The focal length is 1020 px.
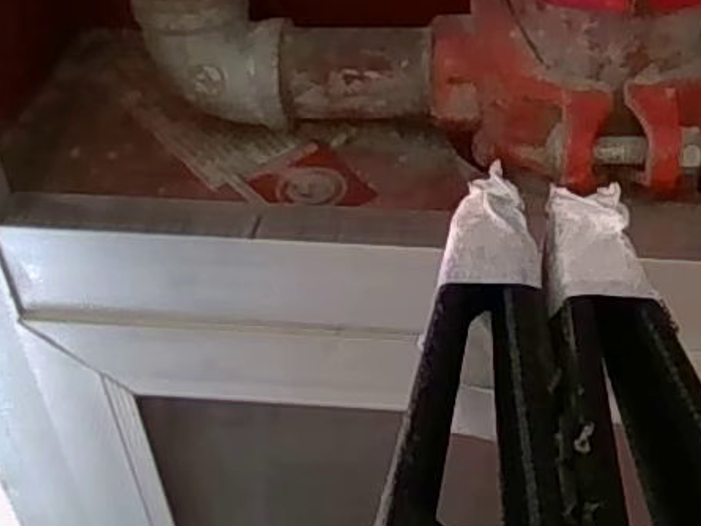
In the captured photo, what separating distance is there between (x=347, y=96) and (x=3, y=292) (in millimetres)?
139

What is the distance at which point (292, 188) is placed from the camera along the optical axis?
0.384 m

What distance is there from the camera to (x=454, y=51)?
1.194 ft

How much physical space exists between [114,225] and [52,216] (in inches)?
0.87

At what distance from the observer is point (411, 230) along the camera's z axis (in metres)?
0.334

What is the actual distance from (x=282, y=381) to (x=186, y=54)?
0.123 meters

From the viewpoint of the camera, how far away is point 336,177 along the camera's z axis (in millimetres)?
385

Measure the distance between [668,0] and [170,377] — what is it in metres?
0.216

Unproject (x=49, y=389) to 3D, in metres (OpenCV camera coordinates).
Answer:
(-0.112, 0.048, 0.402)

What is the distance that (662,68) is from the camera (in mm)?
324

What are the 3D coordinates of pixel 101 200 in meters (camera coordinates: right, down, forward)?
(-0.083, -0.021, 0.360)

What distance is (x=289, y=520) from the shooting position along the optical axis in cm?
43.6

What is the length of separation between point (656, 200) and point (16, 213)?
8.47 inches

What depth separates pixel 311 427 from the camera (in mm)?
393

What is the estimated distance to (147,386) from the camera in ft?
1.273

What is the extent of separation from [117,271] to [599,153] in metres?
0.166

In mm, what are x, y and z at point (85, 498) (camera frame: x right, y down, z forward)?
(-110, 100, 447)

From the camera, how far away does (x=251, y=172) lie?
391 millimetres
